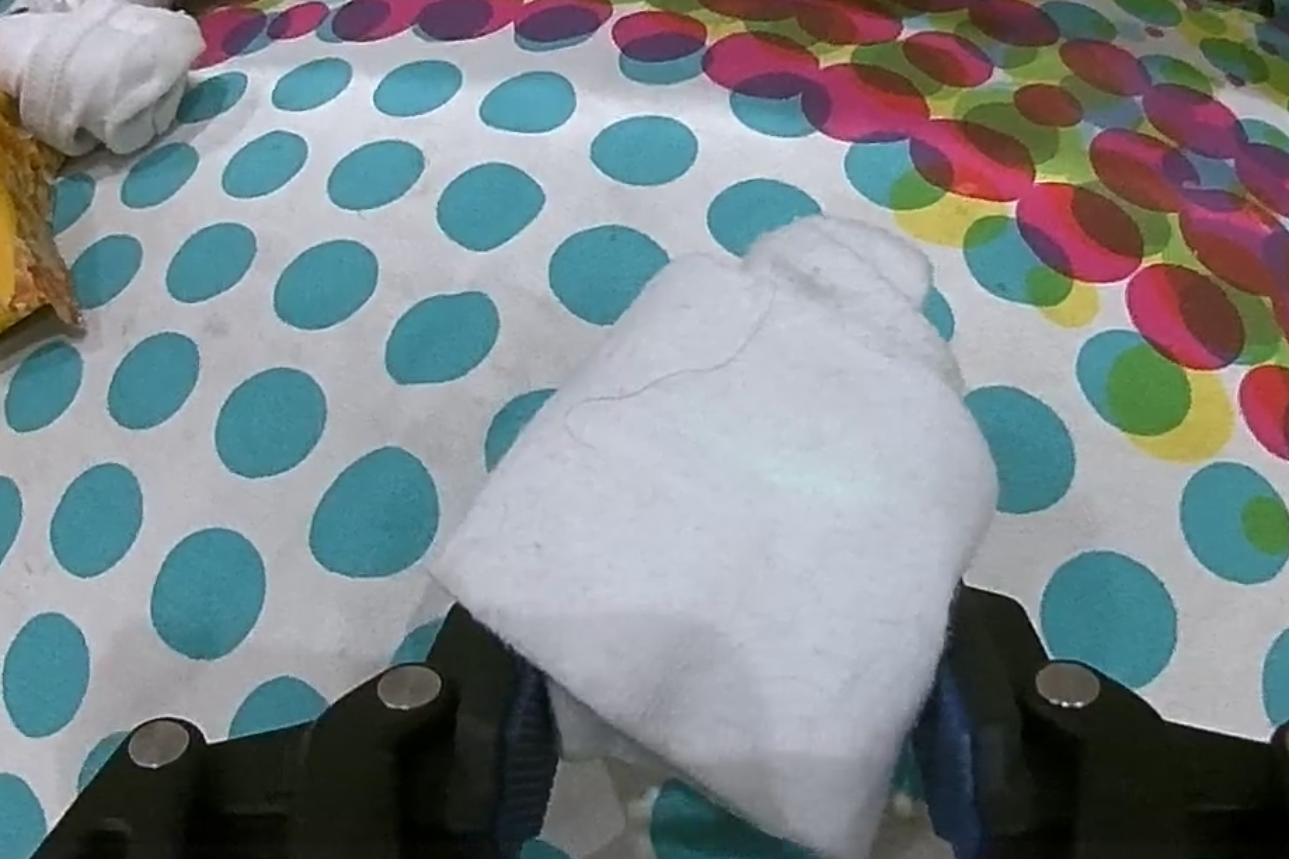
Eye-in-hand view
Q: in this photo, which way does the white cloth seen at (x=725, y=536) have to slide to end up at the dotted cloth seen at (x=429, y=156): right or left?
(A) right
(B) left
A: B
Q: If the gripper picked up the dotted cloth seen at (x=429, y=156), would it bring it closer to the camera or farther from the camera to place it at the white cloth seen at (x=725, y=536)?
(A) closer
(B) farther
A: A
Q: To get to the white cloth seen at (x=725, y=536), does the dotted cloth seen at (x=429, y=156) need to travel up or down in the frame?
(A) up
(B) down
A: B
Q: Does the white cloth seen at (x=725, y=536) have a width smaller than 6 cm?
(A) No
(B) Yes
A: B
